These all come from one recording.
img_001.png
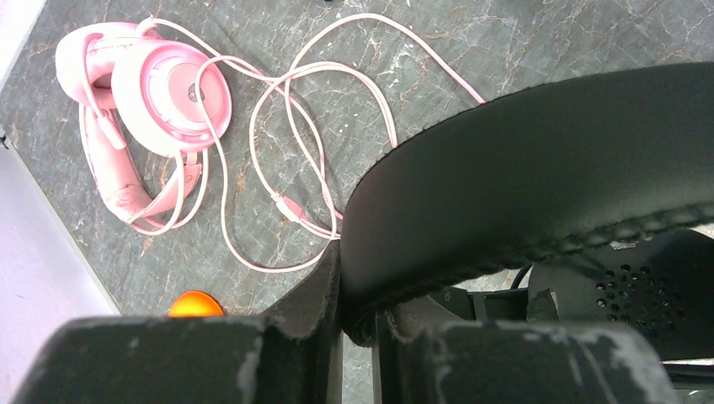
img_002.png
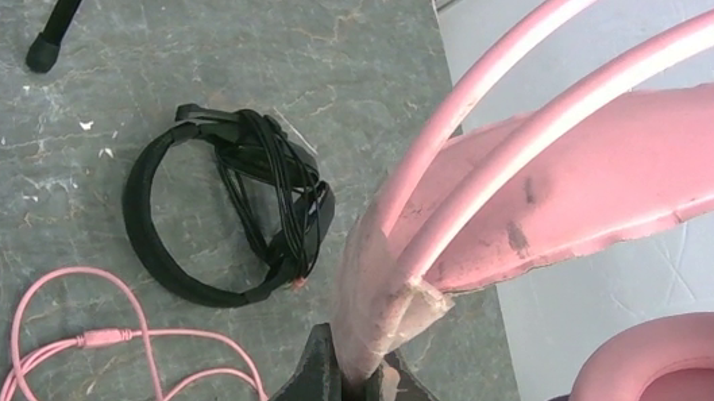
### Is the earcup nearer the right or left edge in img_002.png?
Right

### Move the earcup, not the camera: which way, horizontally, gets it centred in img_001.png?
Right

